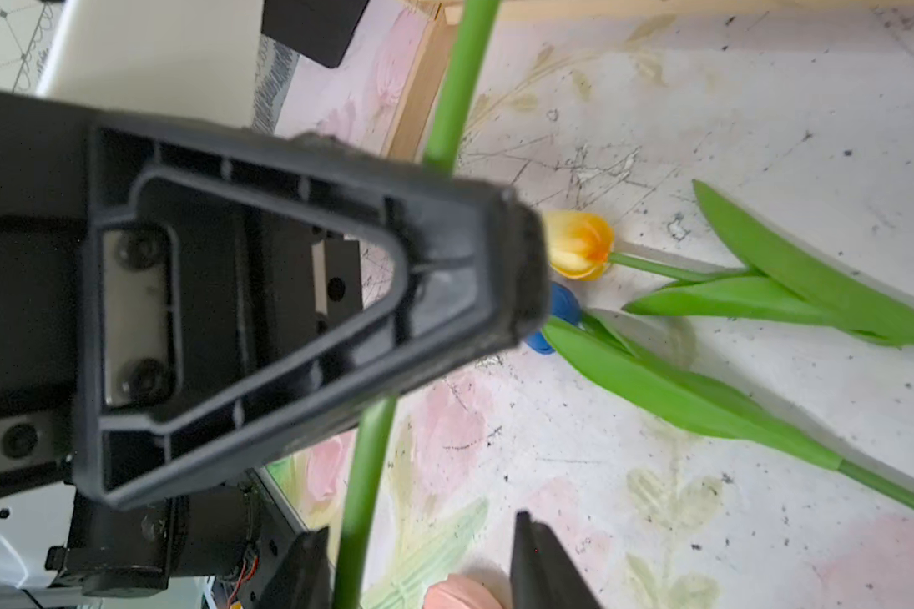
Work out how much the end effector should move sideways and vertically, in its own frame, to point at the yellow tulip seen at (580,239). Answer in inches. 3.1in right and 1.4in down.
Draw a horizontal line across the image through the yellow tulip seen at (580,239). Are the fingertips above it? No.
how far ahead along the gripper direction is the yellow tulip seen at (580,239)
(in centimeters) 18.6cm.
